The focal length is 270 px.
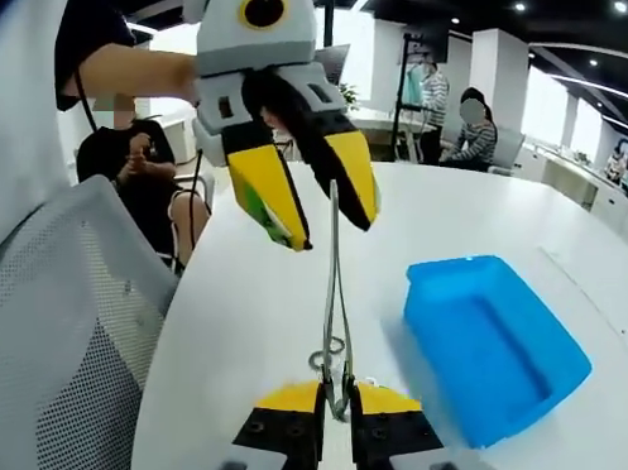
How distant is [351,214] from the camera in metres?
0.118

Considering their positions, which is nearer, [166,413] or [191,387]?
[166,413]

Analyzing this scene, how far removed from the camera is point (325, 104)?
13.6cm

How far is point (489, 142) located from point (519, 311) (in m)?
2.084

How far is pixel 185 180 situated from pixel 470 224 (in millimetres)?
1148

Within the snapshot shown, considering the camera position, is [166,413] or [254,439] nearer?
[254,439]

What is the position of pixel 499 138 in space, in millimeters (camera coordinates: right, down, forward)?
(1526, -871, 1751)

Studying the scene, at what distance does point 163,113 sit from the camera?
380.6 cm

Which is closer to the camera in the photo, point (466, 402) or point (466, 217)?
point (466, 402)

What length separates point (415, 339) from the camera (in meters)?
0.216

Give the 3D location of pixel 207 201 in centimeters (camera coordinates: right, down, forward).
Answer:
(-45.6, -15.0, 108.0)

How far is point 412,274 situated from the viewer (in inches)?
8.56

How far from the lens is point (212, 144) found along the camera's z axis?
0.116m

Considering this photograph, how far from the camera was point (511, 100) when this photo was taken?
2950 millimetres

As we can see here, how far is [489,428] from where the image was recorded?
107 millimetres

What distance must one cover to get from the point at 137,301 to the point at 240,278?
0.413 feet

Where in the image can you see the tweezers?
(335,283)

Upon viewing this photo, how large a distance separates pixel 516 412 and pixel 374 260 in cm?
23.6
